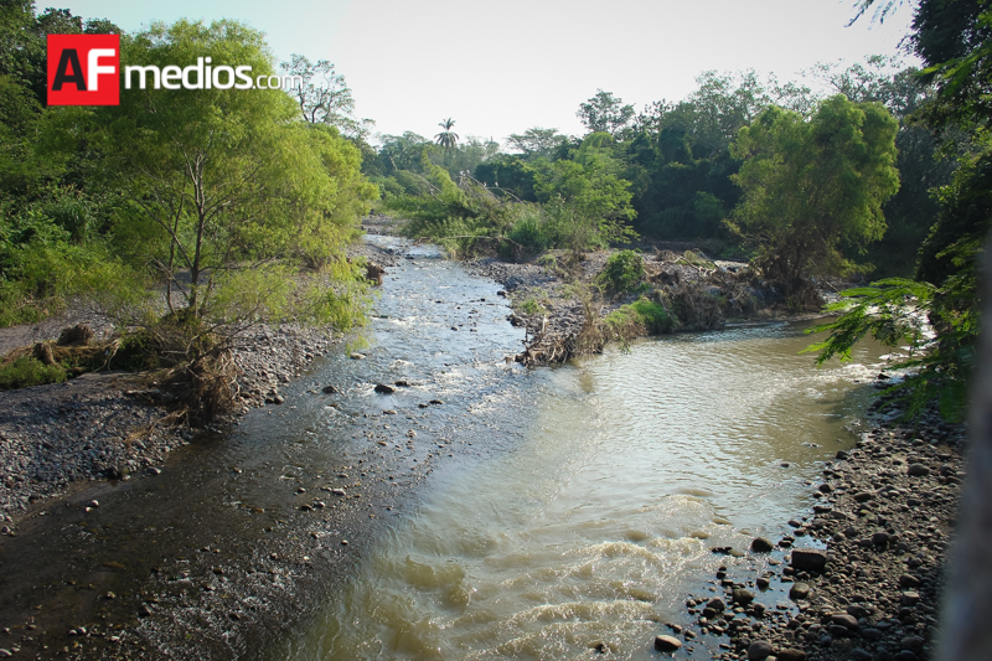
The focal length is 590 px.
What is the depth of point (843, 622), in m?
6.053
